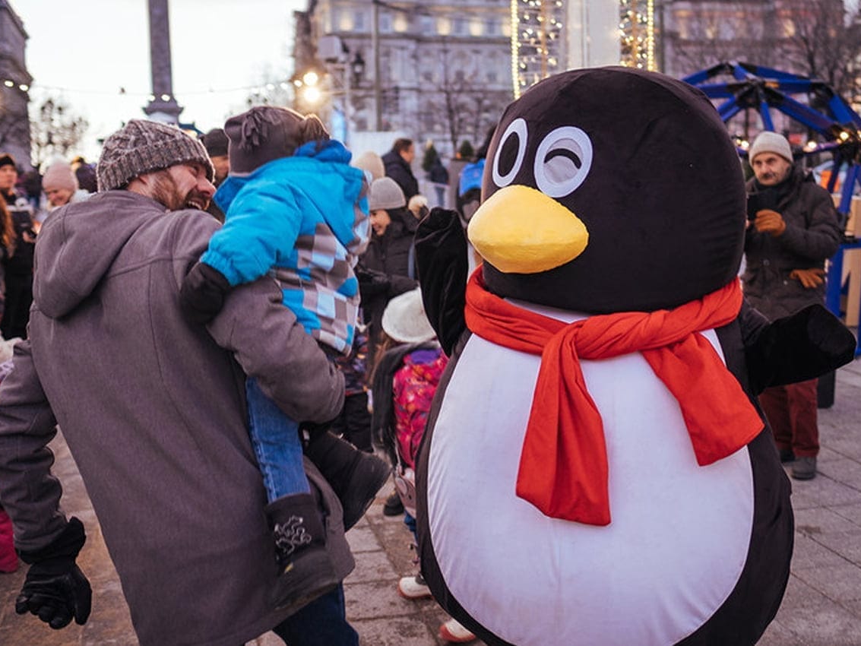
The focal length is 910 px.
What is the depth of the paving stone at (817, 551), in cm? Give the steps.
Edge pixels: (792, 563), (848, 563)
Actual size ≈ 25.4 cm
Size in the image = 848 - 792 = 56 px
Depth = focal length * actual size / size in the image = 910 * 25.4 / 56 = 412.8 cm
